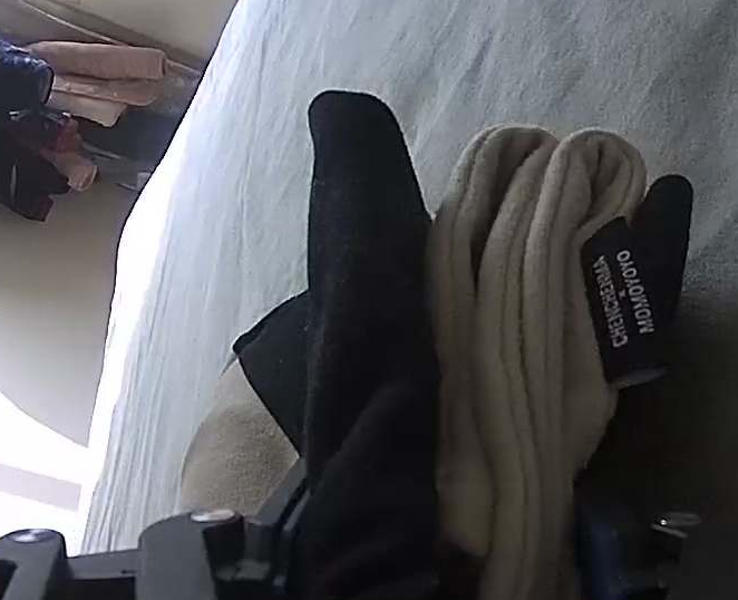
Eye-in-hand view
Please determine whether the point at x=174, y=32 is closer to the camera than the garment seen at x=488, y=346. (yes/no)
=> no
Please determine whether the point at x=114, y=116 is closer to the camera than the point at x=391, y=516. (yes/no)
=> no
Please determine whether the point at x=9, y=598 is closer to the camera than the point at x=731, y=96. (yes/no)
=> yes
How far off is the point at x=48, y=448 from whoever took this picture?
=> ~224.3 centimetres
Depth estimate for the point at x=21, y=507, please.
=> ~209.3 centimetres
